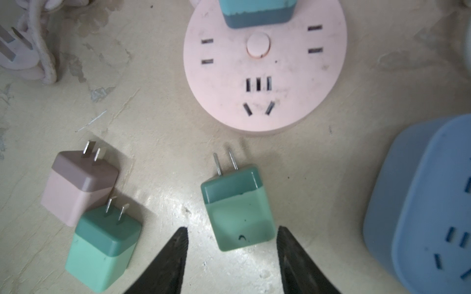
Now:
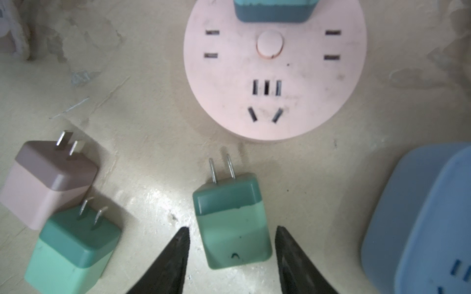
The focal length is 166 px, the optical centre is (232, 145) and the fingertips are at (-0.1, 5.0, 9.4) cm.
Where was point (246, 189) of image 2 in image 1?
[247, 177]
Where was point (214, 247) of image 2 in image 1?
[223, 230]
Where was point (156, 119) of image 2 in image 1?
[165, 123]
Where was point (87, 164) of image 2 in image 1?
[109, 168]
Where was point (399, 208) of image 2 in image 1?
[393, 185]
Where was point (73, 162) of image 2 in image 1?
[97, 167]
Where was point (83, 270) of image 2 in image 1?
[112, 258]
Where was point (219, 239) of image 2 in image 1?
[227, 223]
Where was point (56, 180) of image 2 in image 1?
[85, 182]
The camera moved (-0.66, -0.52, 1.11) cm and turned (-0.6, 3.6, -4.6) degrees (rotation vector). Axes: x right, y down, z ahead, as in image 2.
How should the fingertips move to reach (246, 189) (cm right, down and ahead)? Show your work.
In image 1: (247, 177)
Lens distortion: small
Without the rotation = (247, 177) rotated by (0.6, -3.6, 4.6) degrees = (234, 176)
Shift in y = 176 − 189 = -13 px
Pixels from centre = 176 − 145 = 31 px
Depth = (focal length × move down − pixels from centre × move ahead) ÷ shift = (166 × (-0.52) − 31 × 1.11) ÷ (-13) = (-86.32 − 34.41) ÷ (-13) = -120.73 ÷ (-13) = 9.3 cm
Right of the camera ≈ 0.7 cm
Down from the camera ≈ 2.3 cm
Offset = (right, down, depth) − fingertips = (0.7, 2.3, 9.3) − (-0.1, 5.0, 9.4) = (0.8, -2.7, -0.1) cm
Would closing now pinch that exact spot? no
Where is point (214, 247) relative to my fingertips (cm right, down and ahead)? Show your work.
In image 1: (223, 230)
Lens distortion: small
Without the rotation = (223, 230) rotated by (0.6, -3.6, 4.6) degrees = (206, 227)
Shift in y = 227 − 247 = -20 px
Pixels from centre = 227 − 145 = 82 px
Depth = (focal length × move down − pixels from centre × move ahead) ÷ shift = (166 × (-0.52) − 82 × 1.11) ÷ (-20) = (-86.32 − 91.02) ÷ (-20) = -177.34 ÷ (-20) = 8.9 cm
Right of the camera ≈ -1.0 cm
Down from the camera ≈ 5.1 cm
Offset = (right, down, depth) − fingertips = (-1.0, 5.1, 8.9) − (-0.1, 5.0, 9.4) = (-0.9, 0.1, -0.5) cm
Would closing now pinch that exact spot? yes
